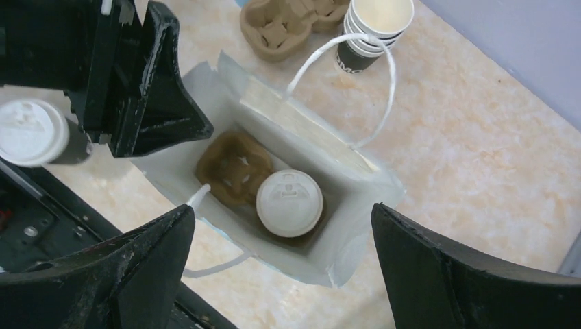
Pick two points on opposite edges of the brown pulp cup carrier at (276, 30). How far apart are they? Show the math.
Actual size ≈ 15.8 cm
Edge pixels: (241, 30), (330, 30)
Size in the image = 330 − 241 = 89 px
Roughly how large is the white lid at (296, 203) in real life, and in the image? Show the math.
Actual size ≈ 8.8 cm
Edge pixels: (256, 203), (323, 203)
Size in the image = 323 − 256 = 67 px
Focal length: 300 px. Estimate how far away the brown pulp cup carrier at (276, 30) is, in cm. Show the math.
Depth = focal length × actual size ÷ size in the image = 300 × 15.8 ÷ 89 = 53.3 cm
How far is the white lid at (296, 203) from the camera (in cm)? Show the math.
Depth = focal length × actual size ÷ size in the image = 300 × 8.8 ÷ 67 = 39.4 cm
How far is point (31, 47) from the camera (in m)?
0.148
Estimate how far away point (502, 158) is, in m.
0.576
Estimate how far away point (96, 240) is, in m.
0.482
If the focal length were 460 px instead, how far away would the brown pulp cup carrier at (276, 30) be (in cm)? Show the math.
Depth = focal length × actual size ÷ size in the image = 460 × 15.8 ÷ 89 = 81.7 cm
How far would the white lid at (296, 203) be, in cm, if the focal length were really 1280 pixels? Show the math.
Depth = focal length × actual size ÷ size in the image = 1280 × 8.8 ÷ 67 = 168.1 cm
